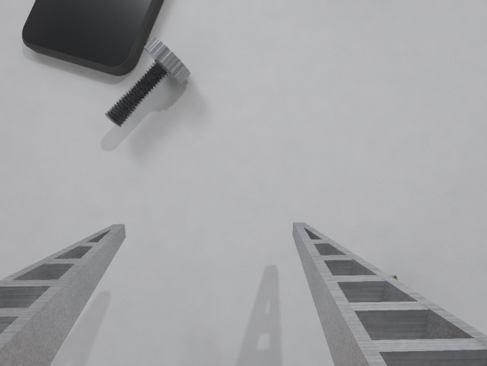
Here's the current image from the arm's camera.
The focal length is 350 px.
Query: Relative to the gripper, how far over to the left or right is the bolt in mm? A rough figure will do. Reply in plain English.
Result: 31 mm to the left to line up with the bolt.
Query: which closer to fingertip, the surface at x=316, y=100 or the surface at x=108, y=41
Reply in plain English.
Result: Pretty sure it's the surface at x=316, y=100.
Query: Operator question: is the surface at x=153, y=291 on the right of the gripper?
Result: Nope
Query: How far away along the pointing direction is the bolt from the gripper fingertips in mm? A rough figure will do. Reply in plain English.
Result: Looks like 52 mm.
